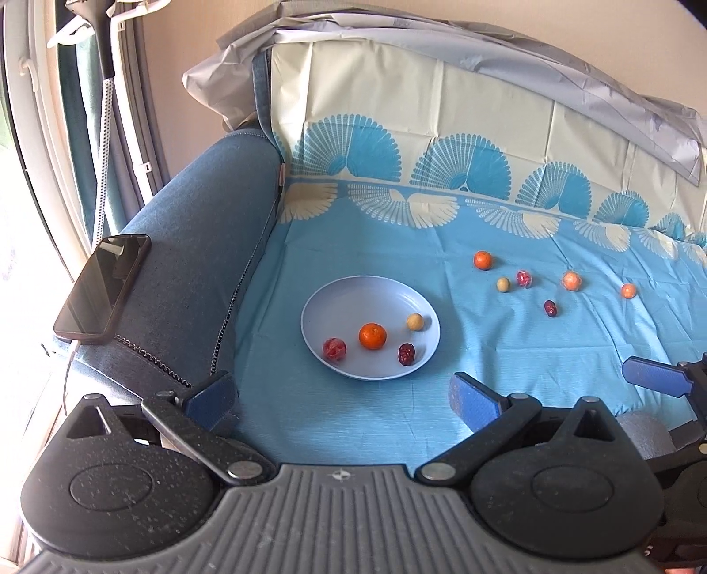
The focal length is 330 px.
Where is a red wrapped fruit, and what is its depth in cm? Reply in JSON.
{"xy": [524, 278], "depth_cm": 55.9}
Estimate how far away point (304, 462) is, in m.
0.338
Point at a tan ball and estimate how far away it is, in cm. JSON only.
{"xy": [416, 321], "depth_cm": 47.0}
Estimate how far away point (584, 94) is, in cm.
57.7
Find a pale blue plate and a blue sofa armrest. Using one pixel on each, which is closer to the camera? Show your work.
Pale blue plate: pixel (336, 292), depth ≈ 51.9 cm
Blue sofa armrest: pixel (199, 221), depth ≈ 42.6 cm
Comparison: 42.6 < 51.9
Closer: blue sofa armrest
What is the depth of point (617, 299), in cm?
53.9
